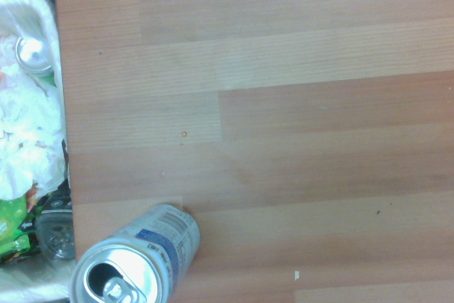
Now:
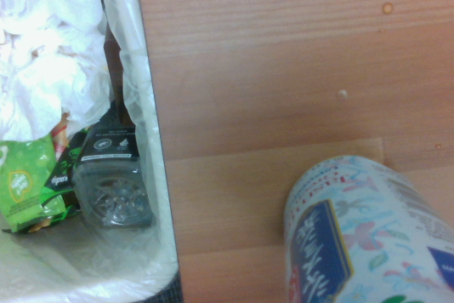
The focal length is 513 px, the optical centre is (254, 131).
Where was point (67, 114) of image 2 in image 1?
[36, 183]
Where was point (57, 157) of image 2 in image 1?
[28, 212]
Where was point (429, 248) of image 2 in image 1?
[140, 228]
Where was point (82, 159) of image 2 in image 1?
[42, 212]
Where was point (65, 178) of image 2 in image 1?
[31, 224]
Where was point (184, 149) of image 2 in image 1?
[82, 199]
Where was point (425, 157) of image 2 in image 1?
[203, 206]
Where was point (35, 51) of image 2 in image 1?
[21, 143]
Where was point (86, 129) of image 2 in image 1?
[49, 194]
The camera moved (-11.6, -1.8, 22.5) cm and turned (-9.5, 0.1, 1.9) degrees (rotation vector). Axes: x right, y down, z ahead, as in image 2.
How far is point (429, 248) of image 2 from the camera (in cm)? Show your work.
Match in image 1: (140, 228)
Lens distortion: small
Corrected for the turn = (140, 228) rotated by (9.5, -0.1, -1.9) degrees = (143, 145)
Parallax in x = 143 - 429 = -286 px
Pixels from centre = 143 - 254 = -111 px
Depth = (focal length * move right - pixels from centre * move ahead) / parallax = (513 * (-11.6) - (-111) * 22.5) / (-286) = (-5950.8 - (-2497.5)) / (-286) = -3453.3 / (-286) = 12.1 cm
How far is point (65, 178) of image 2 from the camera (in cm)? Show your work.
Match in image 1: (31, 224)
Lens distortion: small
Corrected for the turn = (31, 224) rotated by (9.5, -0.1, -1.9) degrees = (36, 145)
Parallax in y = 145 - 178 = -33 px
Pixels from centre = 145 - 131 = 14 px
Depth = (focal length * move down - pixels from centre * move ahead) / parallax = (513 * (-1.8) - 14 * 22.5) / (-33) = (-923.4 - 315) / (-33) = -1238.4 / (-33) = 37.5 cm
